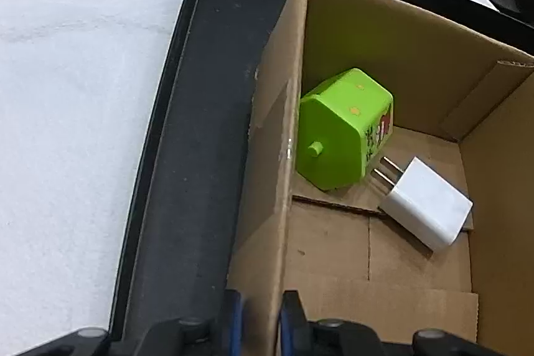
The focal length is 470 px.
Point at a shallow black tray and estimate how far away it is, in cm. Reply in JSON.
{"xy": [175, 149], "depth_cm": 25.8}
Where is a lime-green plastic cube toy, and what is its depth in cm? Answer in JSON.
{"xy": [343, 130], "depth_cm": 22.3}
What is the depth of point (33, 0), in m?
0.294
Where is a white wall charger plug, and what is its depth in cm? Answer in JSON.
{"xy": [427, 205], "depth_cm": 24.0}
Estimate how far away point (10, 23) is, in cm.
28.0
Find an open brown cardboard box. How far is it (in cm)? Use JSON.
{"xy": [526, 211], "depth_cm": 22.3}
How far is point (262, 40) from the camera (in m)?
0.310
